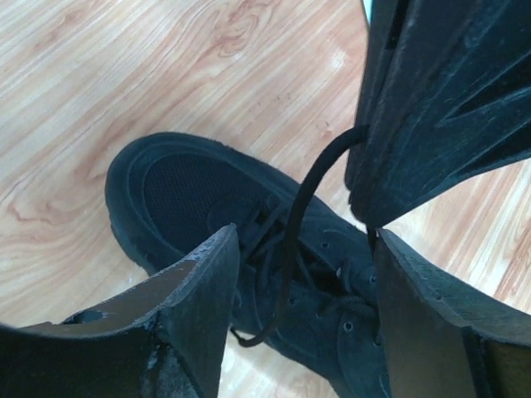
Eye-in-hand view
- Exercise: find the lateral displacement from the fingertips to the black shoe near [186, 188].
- Looks like 6.4 cm to the left.
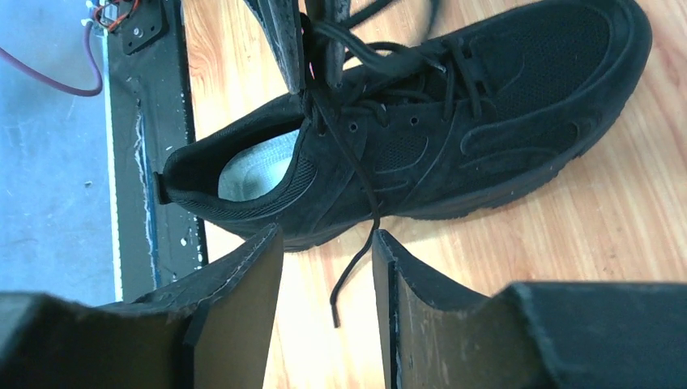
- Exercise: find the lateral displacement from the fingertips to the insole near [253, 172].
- Looks like 5.7 cm to the left.
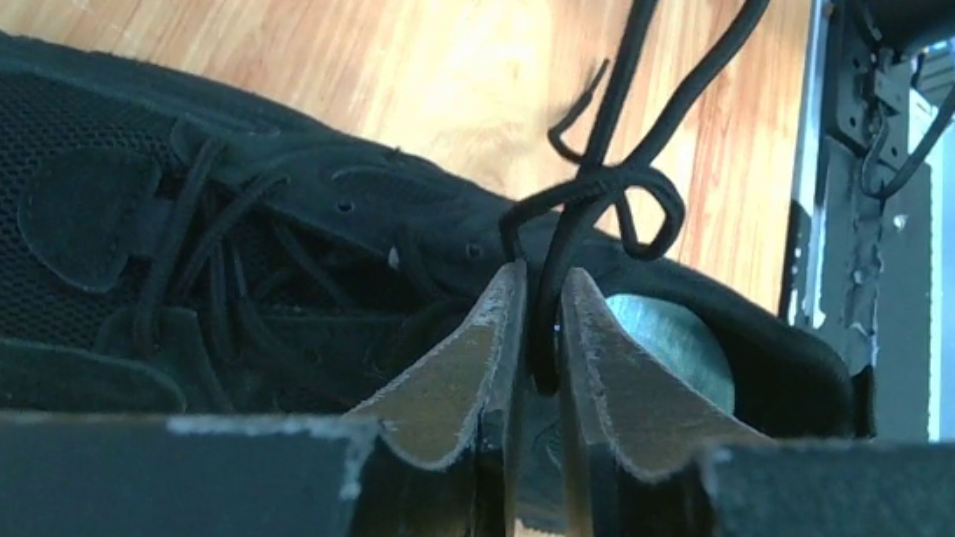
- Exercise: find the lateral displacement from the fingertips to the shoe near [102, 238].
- Looks like 8.7 cm to the left.
